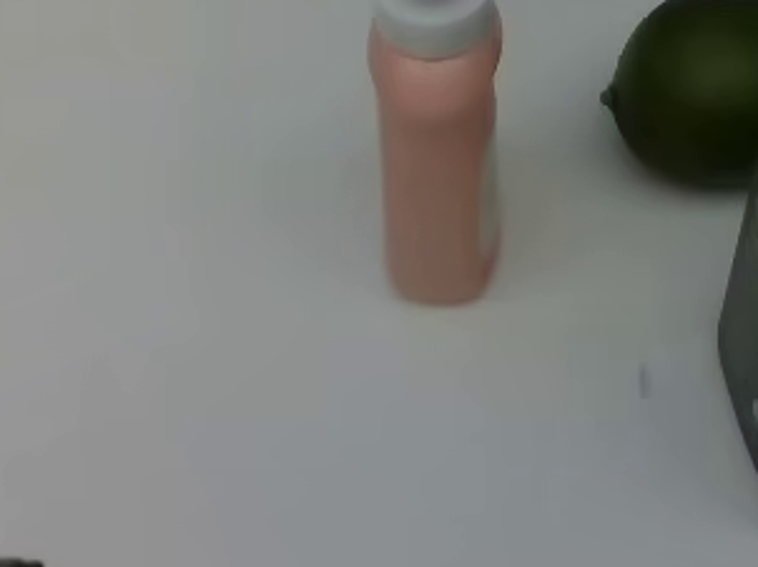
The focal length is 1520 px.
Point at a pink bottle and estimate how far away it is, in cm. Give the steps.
Location: (435, 131)
Opposite edges: (380, 122), (495, 122)
Size in the image = 495 - 380 = 115 px
Real size ≈ 2.9 cm
Depth = focal length × real size / size in the image = 1520 × 2.9 / 115 = 38.3 cm
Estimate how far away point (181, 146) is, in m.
0.47
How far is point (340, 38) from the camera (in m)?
0.50
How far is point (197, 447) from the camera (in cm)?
40.8
